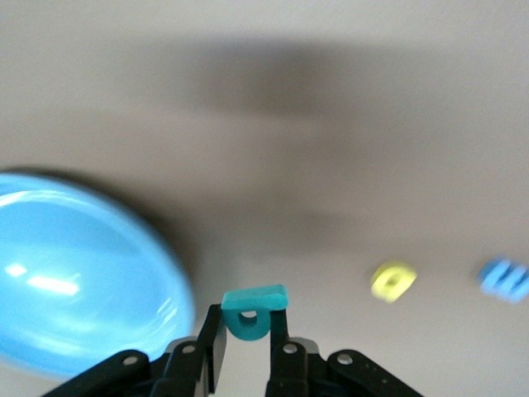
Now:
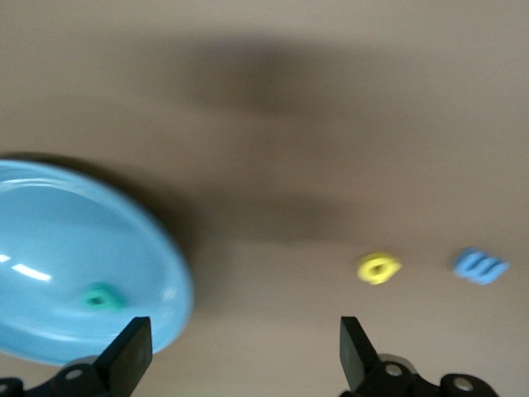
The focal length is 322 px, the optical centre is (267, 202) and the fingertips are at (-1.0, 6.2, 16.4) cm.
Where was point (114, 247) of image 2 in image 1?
[113, 263]
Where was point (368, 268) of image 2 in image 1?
[382, 281]
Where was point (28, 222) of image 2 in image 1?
[30, 236]
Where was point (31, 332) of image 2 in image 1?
[38, 343]
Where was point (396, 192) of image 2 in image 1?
[411, 199]
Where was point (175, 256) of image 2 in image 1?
[176, 272]
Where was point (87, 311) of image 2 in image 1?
[90, 325]
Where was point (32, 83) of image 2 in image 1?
[29, 96]
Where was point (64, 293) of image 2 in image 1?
[69, 305]
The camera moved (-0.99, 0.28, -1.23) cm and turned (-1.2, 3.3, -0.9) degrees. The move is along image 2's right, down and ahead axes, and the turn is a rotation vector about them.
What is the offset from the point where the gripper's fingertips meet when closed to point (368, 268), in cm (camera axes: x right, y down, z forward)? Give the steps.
Same point in image 1: (382, 281)
Lens distortion: small
Without the rotation = (382, 281) rotated by (1.2, -3.3, 0.9) degrees = (360, 274)
Shift in x = 360 − 368 = -8 px, too small to triangulate
Depth ≈ 25.2 cm
Right of the camera = (x − centre x) × depth ÷ focal length = (368 − 267) × 25.2 ÷ 322 = 7.9 cm
Down from the camera = (y − centre y) × depth ÷ focal length = (268 − 202) × 25.2 ÷ 322 = 5.2 cm
Offset = (right, down, depth) − fingertips = (7.9, 5.2, 25.2) − (-1.0, 6.2, 16.4) = (8.9, -1.0, 8.8) cm
Between the fingers? no
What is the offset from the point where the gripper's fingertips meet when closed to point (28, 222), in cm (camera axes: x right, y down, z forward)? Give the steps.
Same point in image 1: (30, 236)
Lens distortion: small
Without the rotation = (30, 236) rotated by (1.2, -3.3, 0.9) degrees = (0, 227)
Shift in x = 0 − 28 = -28 px
Pixels from centre = 0 − 267 = -267 px
Depth = (focal length × move right − pixels from centre × move ahead) ÷ shift = (322 × (-0.99) − (-267) × (-1.23)) ÷ (-28) = (-318.78 − 328.41) ÷ (-28) = -647.19 ÷ (-28) = 23.1 cm
Right of the camera ≈ -17.4 cm
Down from the camera ≈ 1.5 cm
Offset = (right, down, depth) − fingertips = (-17.4, 1.5, 23.1) − (-1.0, 6.2, 16.4) = (-16.4, -4.7, 6.7) cm
Between the fingers? no
